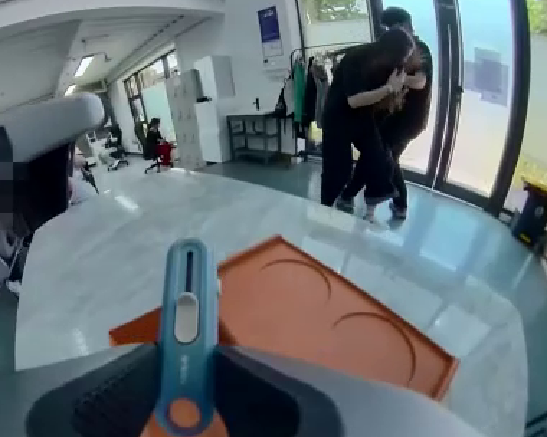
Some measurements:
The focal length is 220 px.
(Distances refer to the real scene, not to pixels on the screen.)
**Question:** Measure point 259,75 to point 78,69, straight line. Reply in plain English.
**Answer:** Around 333 cm, point to point.

**Question:** How far off is point 268,109 from whoever took this picture? Reply in plain English.
**Answer:** Close to 312 cm.

**Question:** Tell me the distance between the camera and point 259,75. Reply in plain English.
**Answer:** It's roughly 292 cm from the lens.

**Question:** How far does the camera sit from point 310,144? Reply in plain English.
**Answer:** The depth is 336 cm.

**Question:** Distance, point 203,137 to point 208,61? Reply in plain English.
**Answer:** My estimate is 123 cm.

